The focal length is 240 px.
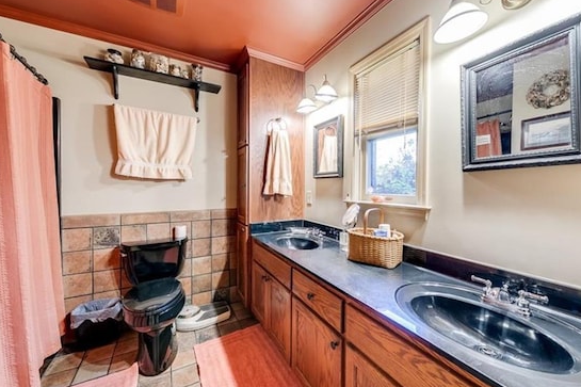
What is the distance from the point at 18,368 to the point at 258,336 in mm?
1325

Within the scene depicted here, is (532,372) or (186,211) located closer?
(532,372)

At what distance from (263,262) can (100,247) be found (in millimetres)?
1332

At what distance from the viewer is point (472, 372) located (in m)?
0.57

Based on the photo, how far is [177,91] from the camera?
221 centimetres

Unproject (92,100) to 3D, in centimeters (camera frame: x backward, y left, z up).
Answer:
(-196, 157, 75)

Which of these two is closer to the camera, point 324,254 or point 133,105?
point 324,254

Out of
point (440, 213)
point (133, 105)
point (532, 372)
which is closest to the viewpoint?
point (532, 372)

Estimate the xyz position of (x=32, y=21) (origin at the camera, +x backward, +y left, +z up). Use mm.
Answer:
(-1810, 1883, 1266)

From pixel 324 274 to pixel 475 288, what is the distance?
67cm

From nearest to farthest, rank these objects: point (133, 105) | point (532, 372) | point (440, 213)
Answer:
point (532, 372) → point (440, 213) → point (133, 105)

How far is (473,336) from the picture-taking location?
2.94 ft

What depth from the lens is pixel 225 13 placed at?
5.56ft

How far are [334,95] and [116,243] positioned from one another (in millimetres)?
2141

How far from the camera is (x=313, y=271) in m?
1.22

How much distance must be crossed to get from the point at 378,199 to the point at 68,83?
2485 mm

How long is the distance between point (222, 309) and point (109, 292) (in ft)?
3.01

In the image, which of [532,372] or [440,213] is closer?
[532,372]

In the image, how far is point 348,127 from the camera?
5.96ft

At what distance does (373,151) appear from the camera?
1.68 meters

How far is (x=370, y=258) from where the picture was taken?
1.28m

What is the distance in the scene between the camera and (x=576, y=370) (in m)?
0.57

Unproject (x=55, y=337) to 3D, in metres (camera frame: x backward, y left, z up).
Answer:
(-1.63, 1.50, -0.92)
